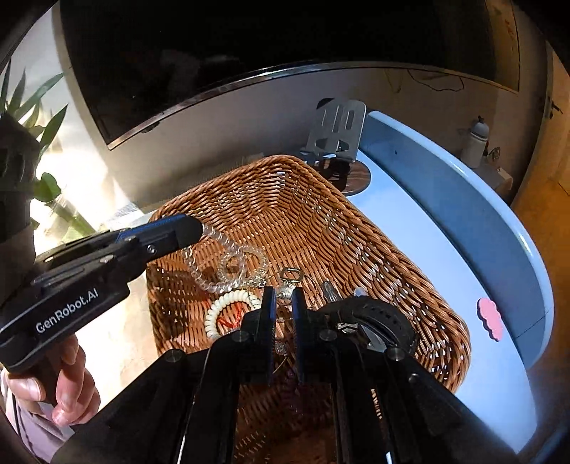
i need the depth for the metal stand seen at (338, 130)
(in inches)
Close to 9.9 inches.
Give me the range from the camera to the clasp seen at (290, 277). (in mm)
208 millimeters.
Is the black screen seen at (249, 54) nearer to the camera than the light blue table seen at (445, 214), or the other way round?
the black screen
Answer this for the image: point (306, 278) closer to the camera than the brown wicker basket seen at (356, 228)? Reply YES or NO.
NO
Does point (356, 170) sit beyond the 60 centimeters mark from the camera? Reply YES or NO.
NO
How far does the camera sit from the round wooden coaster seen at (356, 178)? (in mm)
Roughly 295 millimeters from the viewpoint.
